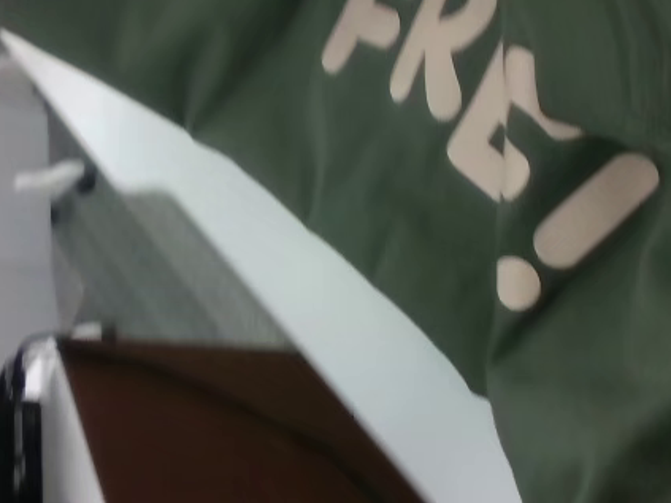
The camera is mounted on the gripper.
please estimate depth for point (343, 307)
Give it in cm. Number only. 33.7
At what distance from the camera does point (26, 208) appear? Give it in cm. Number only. 161.7
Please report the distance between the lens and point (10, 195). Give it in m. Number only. 1.610
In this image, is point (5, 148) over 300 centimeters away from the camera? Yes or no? No.
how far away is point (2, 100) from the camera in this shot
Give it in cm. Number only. 168.9
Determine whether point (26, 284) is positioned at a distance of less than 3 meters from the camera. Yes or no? Yes.
